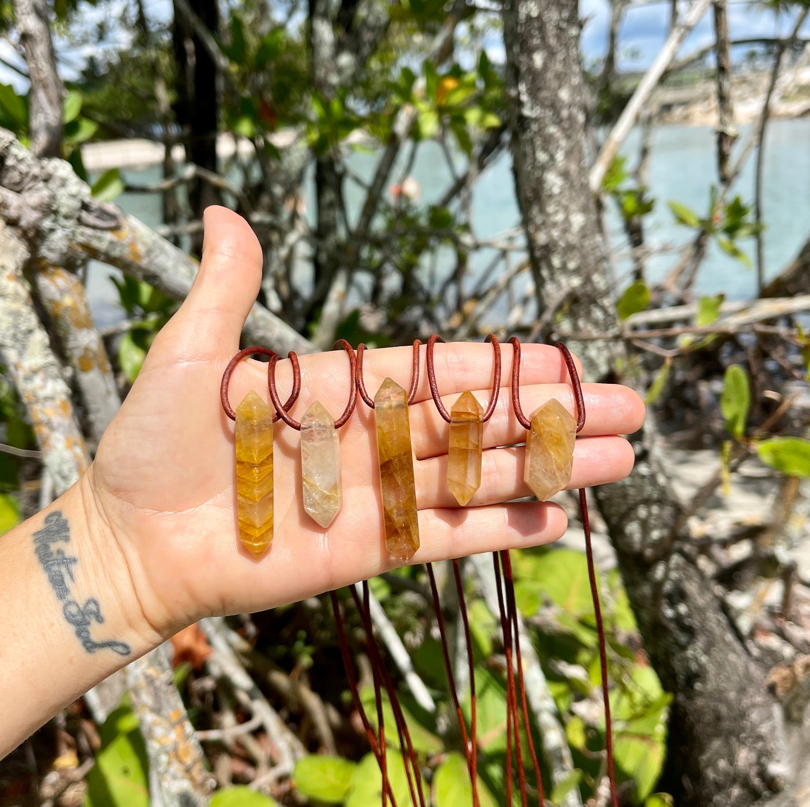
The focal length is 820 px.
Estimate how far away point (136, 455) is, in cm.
25.5
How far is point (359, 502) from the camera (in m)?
0.27
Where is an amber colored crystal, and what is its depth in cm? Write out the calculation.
Position in the image: (397, 470)
Edges: (389, 378), (403, 561)
Span in pixels = √((403 - 389)² + (561 - 378)²) = 184 px
Actual span ≈ 5.8 cm
Depth = focal length × actual span / span in pixels = 820 × 5.8 / 184 = 25.8 cm
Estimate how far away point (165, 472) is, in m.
0.26
